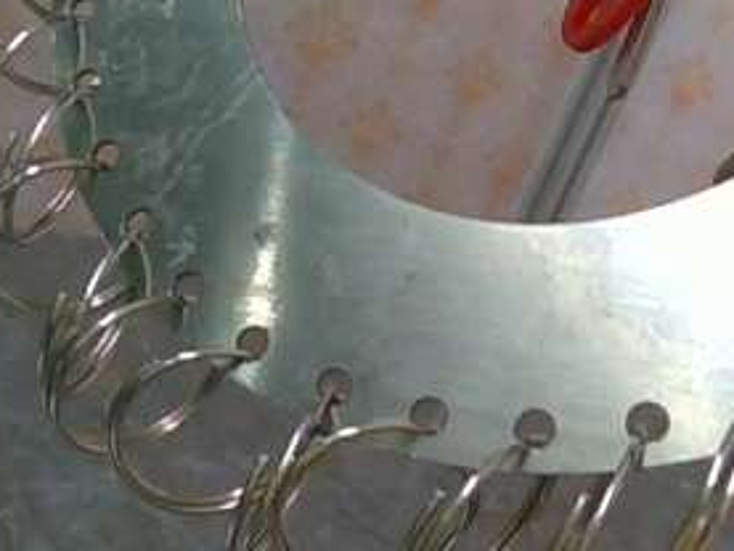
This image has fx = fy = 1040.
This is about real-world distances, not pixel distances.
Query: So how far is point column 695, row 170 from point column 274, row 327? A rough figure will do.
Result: Around 76 centimeters.
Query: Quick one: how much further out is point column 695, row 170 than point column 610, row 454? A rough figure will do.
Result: Around 72 centimeters.
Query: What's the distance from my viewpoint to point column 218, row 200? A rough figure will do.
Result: Around 13 centimeters.
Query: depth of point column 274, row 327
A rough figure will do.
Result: Around 12 centimeters.
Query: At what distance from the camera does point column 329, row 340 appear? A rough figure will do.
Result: Around 12 centimeters.
